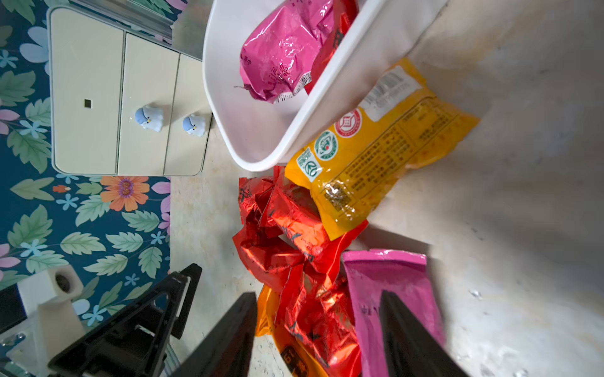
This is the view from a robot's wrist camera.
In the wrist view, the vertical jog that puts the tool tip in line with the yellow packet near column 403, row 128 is 2.6 inches up.
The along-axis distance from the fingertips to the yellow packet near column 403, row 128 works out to 1.6 inches.
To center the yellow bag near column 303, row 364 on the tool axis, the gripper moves 0.2 inches to the left and 4.0 inches down.
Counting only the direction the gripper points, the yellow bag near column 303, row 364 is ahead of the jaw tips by 1.0 inches.
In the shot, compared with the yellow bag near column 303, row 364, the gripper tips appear higher.
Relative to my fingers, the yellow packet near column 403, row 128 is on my right.
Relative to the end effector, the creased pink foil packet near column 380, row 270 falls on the right.
